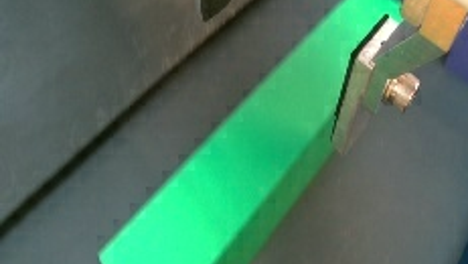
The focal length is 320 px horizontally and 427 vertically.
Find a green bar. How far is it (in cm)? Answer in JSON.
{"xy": [177, 260], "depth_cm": 12.9}
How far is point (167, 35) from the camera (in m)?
0.22
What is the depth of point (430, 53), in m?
0.09
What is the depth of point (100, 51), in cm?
19.5
